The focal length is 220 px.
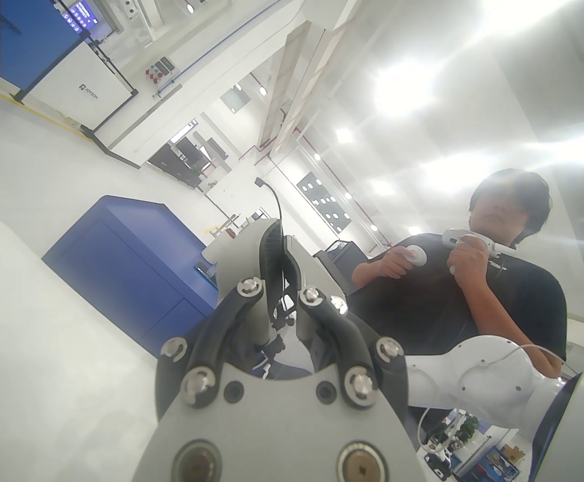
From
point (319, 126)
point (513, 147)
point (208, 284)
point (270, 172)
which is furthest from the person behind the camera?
point (270, 172)

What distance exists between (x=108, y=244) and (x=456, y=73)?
5.47m

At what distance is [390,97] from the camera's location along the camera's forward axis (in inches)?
181.13

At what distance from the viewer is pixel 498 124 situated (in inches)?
141.43

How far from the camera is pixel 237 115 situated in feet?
21.19

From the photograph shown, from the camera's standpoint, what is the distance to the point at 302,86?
5471mm

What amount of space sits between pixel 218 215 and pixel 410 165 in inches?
216.70

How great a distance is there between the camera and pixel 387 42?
3980 mm

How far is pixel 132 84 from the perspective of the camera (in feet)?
11.59

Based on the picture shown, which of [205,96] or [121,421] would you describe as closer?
[121,421]

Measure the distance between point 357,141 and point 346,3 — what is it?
9.593 feet

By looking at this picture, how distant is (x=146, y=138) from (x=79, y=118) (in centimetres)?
104.5

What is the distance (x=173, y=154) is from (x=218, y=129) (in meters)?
1.61

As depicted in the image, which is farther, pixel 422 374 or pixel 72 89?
pixel 72 89

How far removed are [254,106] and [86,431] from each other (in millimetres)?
7661

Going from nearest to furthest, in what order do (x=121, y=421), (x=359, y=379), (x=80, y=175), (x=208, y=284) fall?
(x=359, y=379), (x=121, y=421), (x=208, y=284), (x=80, y=175)

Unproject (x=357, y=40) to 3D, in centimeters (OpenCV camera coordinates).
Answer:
(155.0, -421.8, 434.3)

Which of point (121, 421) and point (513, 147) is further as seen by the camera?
point (513, 147)

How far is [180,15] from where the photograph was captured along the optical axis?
3.63 metres

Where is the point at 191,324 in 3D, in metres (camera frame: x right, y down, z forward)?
(-0.246, 0.223, 0.571)

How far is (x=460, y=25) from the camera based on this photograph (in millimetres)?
3058

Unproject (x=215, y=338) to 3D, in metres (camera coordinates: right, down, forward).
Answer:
(-0.023, 0.033, 0.073)

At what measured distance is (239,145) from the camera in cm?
674.9
